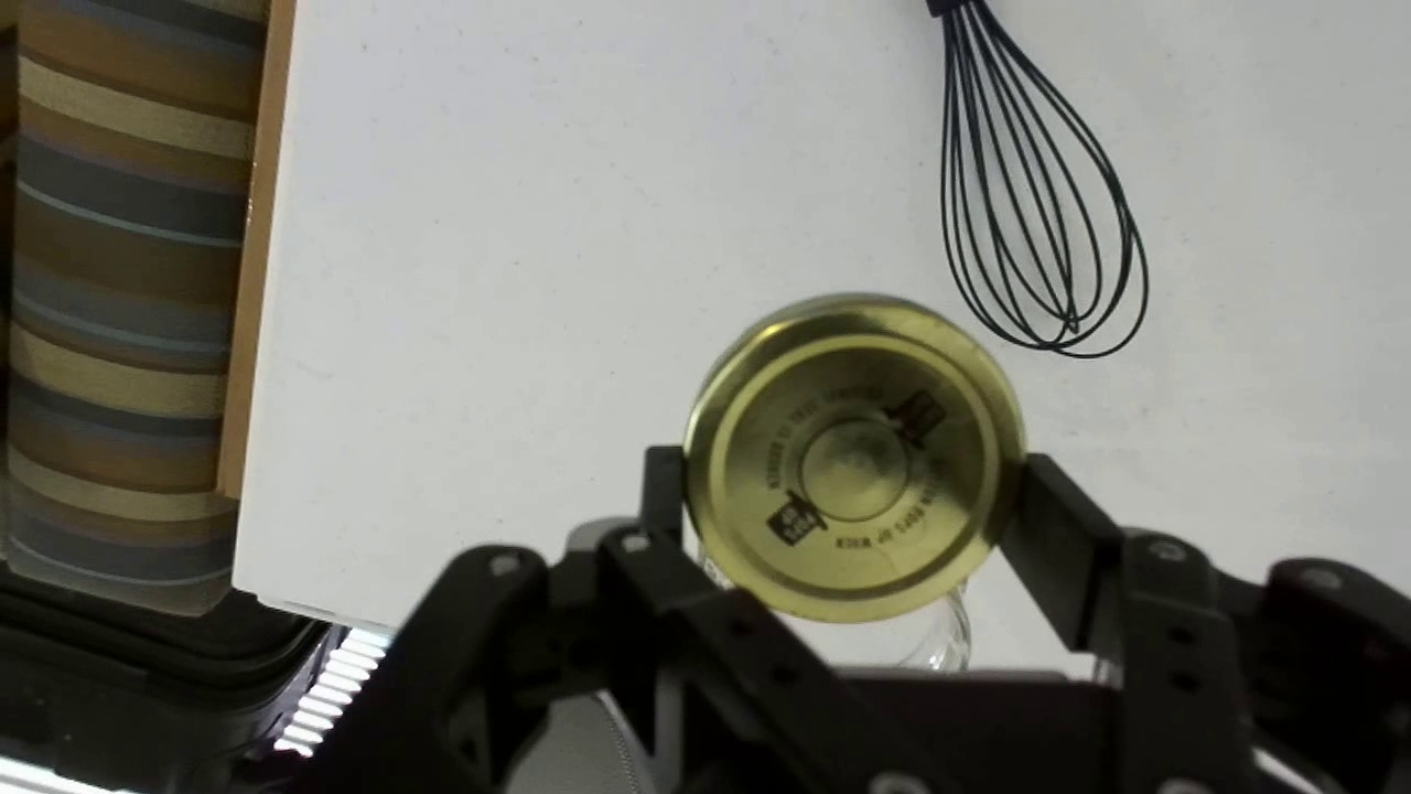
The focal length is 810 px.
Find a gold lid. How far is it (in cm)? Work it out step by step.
Location: (854, 431)
Opposite edges: (686, 458), (1022, 458)
Size in pixels = 1022 − 686 = 336 px
True size ≈ 6.5 cm
Depth = focal length × true size / size in pixels = 810 × 6.5 / 336 = 15.7 cm
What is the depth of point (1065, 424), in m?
0.38
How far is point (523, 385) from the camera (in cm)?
36.8
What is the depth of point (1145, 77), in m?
0.32
